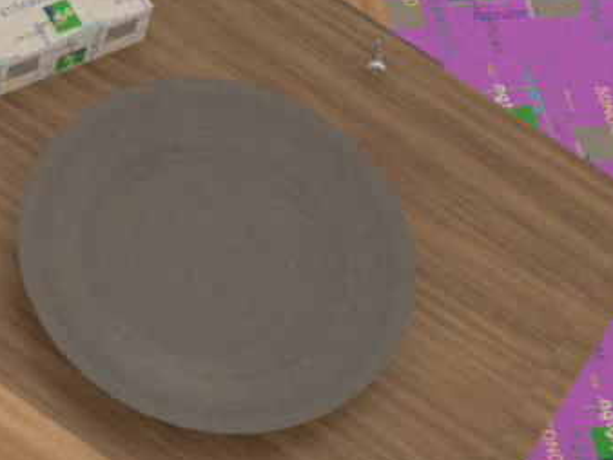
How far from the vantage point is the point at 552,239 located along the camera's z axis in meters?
1.186

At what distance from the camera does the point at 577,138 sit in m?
2.902

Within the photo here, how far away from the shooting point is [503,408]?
112.8 cm

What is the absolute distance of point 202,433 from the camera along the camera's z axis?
108.1 cm

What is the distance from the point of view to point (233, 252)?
1.130m

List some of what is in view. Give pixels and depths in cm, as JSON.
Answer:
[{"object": "plate", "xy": [216, 254], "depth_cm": 112.7}]

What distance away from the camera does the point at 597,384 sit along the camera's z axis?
2724 mm
